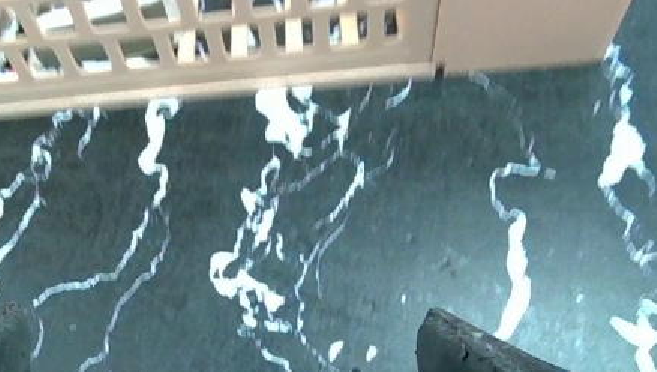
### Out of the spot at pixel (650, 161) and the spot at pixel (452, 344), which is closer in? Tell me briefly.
Closer: the spot at pixel (452, 344)

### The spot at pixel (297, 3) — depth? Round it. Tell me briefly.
Somewhere near 0.24 meters.

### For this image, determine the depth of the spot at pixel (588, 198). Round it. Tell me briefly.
0.24 meters from the camera.

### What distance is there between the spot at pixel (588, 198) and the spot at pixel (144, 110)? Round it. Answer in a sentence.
I'd say 0.18 meters.

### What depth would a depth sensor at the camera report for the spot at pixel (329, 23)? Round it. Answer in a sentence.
I'd say 0.26 meters.

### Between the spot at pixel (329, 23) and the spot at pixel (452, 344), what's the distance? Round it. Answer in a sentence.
It's about 0.16 meters.

